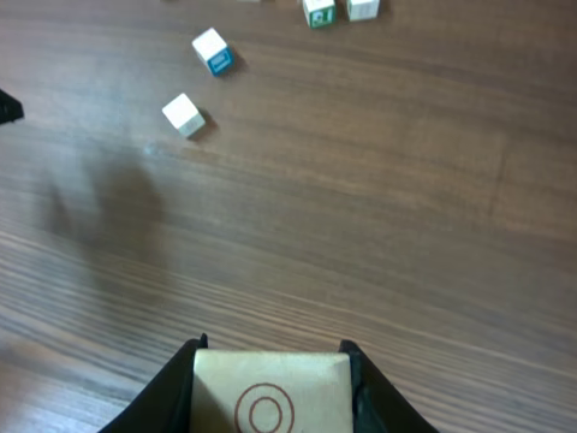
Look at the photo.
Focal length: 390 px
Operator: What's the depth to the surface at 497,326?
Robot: 0.376 metres
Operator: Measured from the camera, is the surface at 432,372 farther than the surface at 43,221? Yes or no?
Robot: no
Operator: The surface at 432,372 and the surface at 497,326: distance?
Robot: 0.075 metres
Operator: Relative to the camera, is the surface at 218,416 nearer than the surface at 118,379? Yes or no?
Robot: yes
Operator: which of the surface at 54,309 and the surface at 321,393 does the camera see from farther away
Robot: the surface at 54,309
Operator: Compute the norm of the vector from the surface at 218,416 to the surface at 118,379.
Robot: 0.380 metres
